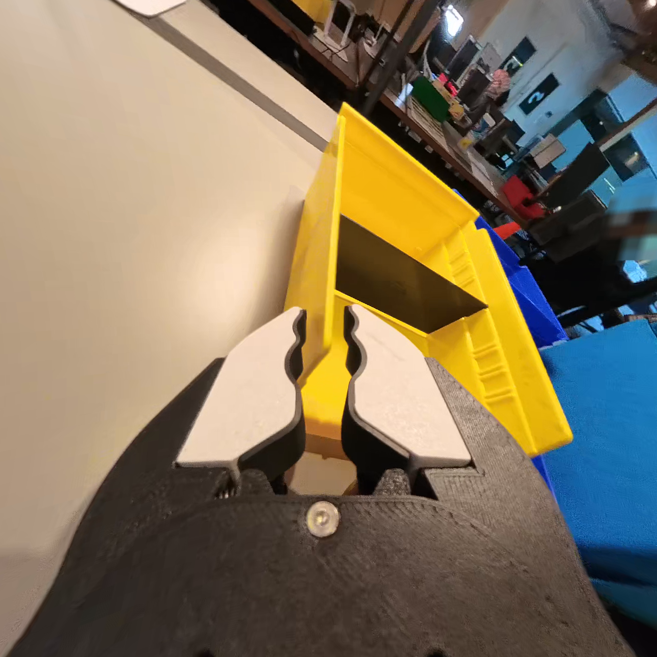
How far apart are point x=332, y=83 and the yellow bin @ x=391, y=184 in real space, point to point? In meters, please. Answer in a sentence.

The vector from point x=332, y=83 to the yellow bin @ x=391, y=184 has a length of 1.548 metres.

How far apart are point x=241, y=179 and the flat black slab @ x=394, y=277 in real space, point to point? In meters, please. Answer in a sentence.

The vector from point x=241, y=179 to the flat black slab @ x=394, y=277 has a length of 0.192 metres.

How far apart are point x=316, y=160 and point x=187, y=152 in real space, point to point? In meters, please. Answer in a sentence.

The vector from point x=316, y=160 to point x=187, y=152 has a length of 0.195 metres.

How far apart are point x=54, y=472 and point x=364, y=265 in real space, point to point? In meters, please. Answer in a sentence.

The vector from point x=54, y=472 to point x=364, y=265 has a length of 0.240 metres.

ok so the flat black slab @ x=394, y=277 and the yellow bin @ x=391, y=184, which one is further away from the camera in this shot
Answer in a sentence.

From the camera's viewpoint, the farther of the flat black slab @ x=394, y=277 and the yellow bin @ x=391, y=184 is the yellow bin.

